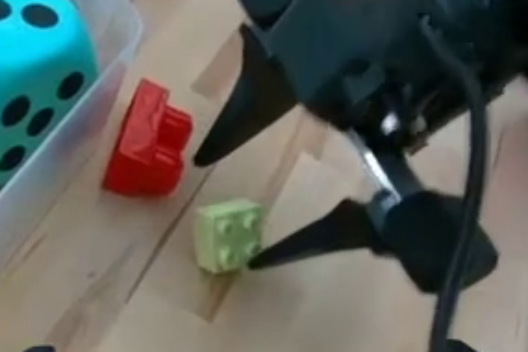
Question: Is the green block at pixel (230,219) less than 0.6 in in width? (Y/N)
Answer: N

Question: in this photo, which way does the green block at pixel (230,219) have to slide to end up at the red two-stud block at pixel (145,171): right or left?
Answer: left

